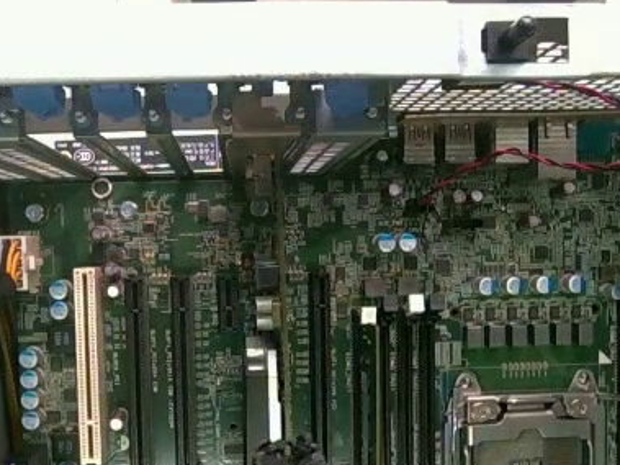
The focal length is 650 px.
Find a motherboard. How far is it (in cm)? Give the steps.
Location: (416, 325)
Edges: (17, 330), (617, 351)
Size in the image = √((617 − 17)² + (351 − 330)²) = 600 px
Physical size ≈ 27.5 cm
Depth = focal length × physical size / size in the image = 650 × 27.5 / 600 = 29.8 cm
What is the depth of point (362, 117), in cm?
18.1
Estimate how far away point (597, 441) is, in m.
0.298
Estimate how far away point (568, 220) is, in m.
0.295
